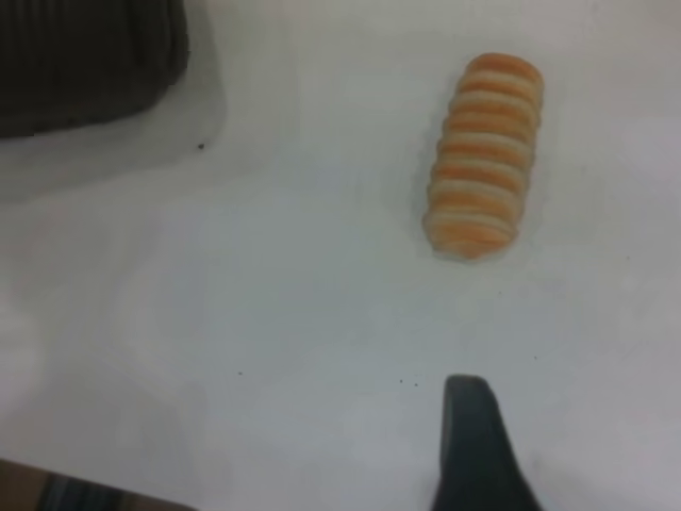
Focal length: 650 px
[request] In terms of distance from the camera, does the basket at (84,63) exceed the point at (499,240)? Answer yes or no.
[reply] yes
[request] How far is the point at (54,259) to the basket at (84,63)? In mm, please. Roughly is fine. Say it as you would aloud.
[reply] one hundred forty-one millimetres
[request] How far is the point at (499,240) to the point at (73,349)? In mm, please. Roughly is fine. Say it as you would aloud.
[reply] two hundred ninety-one millimetres
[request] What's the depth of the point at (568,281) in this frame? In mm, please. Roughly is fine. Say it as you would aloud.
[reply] four hundred twenty-four millimetres
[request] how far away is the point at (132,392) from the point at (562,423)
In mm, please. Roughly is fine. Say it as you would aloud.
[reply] two hundred seventy-four millimetres
